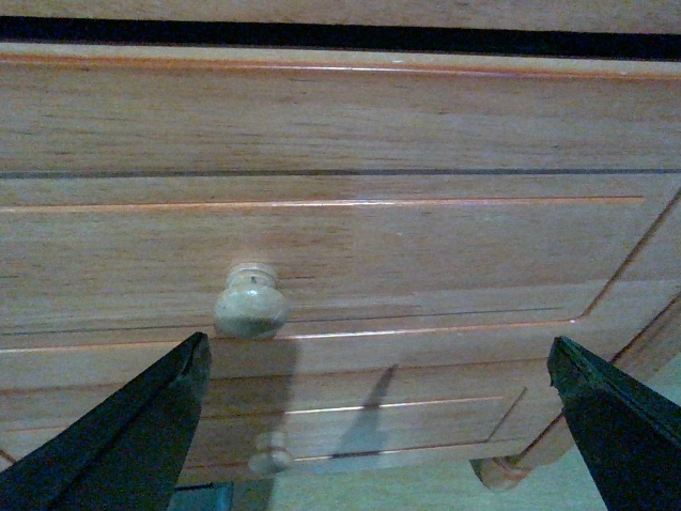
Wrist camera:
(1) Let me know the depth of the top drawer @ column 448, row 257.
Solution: 5.7 in.
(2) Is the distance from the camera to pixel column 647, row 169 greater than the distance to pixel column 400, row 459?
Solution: No.
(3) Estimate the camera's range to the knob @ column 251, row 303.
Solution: 5.1 in.
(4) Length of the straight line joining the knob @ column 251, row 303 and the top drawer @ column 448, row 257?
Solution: 2.6 in.
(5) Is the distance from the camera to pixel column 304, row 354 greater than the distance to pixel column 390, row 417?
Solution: No.
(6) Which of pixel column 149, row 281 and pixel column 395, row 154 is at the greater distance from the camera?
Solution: Pixel column 149, row 281.
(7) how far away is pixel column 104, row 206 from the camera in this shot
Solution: 4.6 in.
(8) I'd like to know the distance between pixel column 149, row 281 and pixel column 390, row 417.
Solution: 6.3 in.
